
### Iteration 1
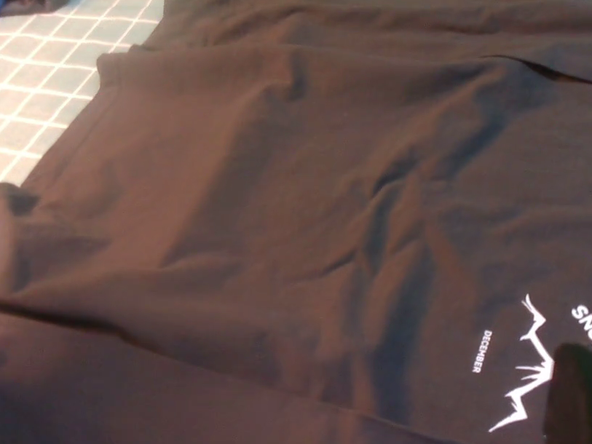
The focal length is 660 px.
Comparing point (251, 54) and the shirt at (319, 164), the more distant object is point (251, 54).

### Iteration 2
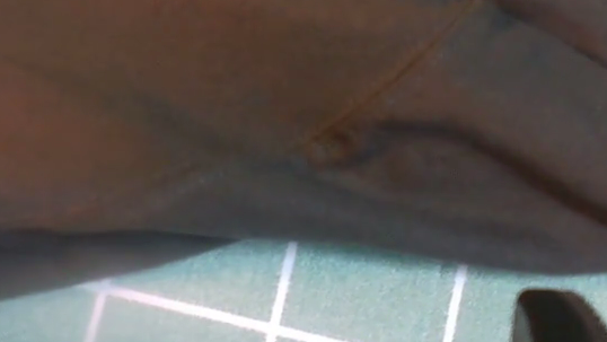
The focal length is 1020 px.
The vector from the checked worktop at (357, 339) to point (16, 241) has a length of ten centimetres.
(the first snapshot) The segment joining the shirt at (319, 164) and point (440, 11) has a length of eighteen centimetres.
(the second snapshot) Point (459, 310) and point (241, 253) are six centimetres apart.
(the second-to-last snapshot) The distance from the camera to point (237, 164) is fifty-four centimetres.
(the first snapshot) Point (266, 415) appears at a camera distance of forty centimetres.
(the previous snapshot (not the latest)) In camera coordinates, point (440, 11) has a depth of fifty-seven centimetres.
